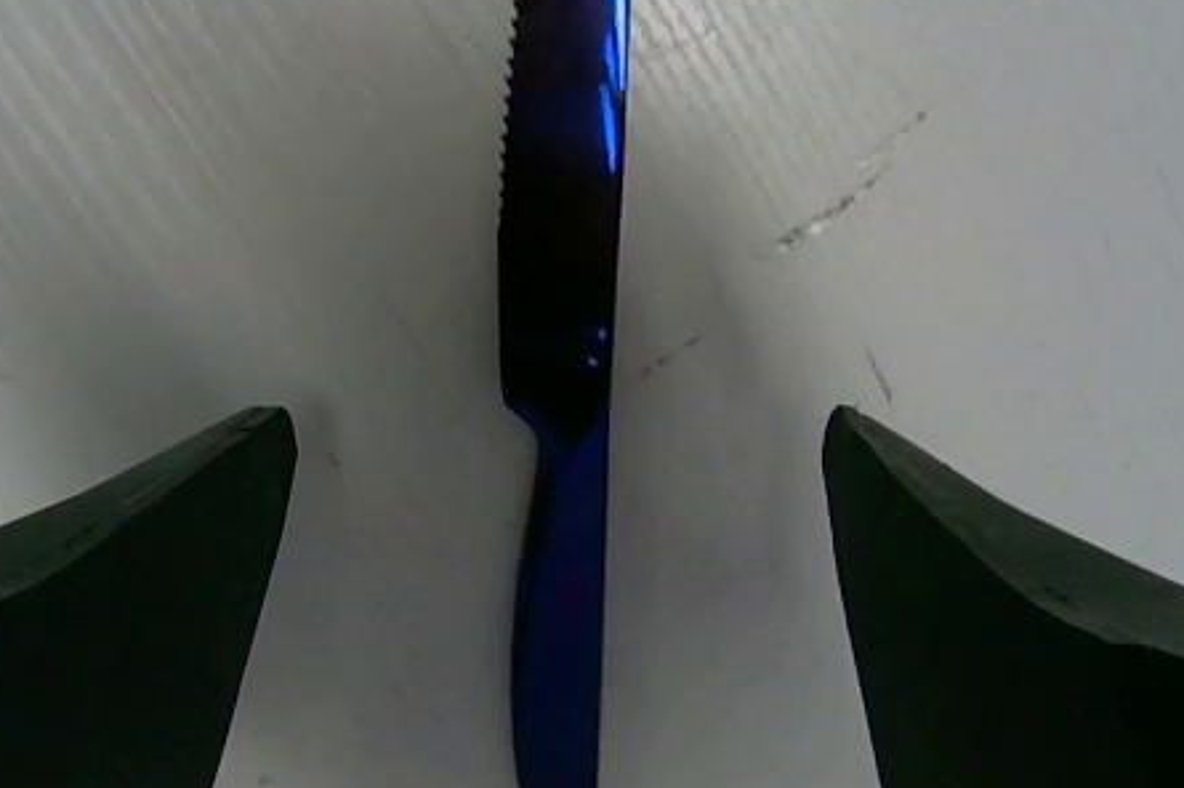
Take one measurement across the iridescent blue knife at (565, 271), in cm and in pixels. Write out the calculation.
Physical size ≈ 2.0 cm
Opposite edges: (499, 269), (616, 274)
Apparent size = √((616 - 499)² + (274 - 269)²) = 117 px
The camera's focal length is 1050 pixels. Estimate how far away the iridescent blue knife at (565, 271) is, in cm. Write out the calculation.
Depth = focal length · physical size / apparent size = 1050 · 2.0 / 117 = 17.9 cm
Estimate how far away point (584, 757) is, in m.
0.201
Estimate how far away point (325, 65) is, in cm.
16.4
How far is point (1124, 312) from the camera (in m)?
0.188
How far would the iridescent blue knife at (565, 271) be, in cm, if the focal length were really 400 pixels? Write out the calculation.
Depth = focal length · physical size / apparent size = 400 · 2.0 / 117 = 6.8 cm
